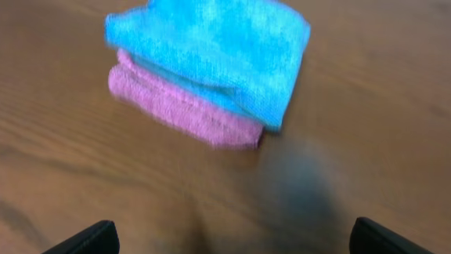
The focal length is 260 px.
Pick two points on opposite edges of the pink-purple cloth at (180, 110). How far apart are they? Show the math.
Actual size: about 3.5 cm
Edges: (172, 127), (190, 93)
Size in the image = sqrt((190 - 172)^2 + (127 - 93)^2) = 38 px
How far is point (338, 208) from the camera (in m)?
0.204
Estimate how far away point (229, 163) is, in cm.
21.9
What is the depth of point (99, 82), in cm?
25.9
